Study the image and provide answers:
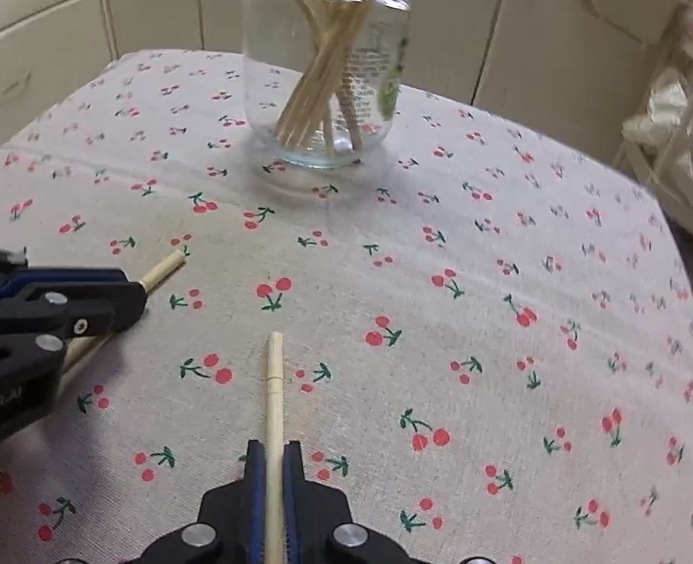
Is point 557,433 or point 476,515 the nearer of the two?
point 476,515

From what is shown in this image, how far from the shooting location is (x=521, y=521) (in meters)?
0.117

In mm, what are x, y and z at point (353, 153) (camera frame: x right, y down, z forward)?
(6, -71, 220)

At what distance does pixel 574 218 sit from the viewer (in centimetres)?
23.9

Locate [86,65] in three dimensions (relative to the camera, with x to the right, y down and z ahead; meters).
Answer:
(-0.775, -0.747, 1.009)

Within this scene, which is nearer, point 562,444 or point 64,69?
point 562,444

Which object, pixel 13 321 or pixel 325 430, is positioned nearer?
pixel 13 321

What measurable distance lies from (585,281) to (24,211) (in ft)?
1.020

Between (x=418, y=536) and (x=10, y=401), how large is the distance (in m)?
0.120

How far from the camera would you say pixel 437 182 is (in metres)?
0.234

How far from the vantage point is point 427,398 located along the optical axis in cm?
14.4

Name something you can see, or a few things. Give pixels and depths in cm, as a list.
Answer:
- jar [326,72]: 17.8 cm

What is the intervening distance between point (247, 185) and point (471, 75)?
0.834 m

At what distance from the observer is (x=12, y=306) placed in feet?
0.263

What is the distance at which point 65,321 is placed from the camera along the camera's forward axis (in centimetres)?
9.4

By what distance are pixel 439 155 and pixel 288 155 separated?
9.9cm

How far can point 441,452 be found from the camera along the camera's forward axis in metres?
0.131

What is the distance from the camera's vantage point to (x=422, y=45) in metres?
0.832
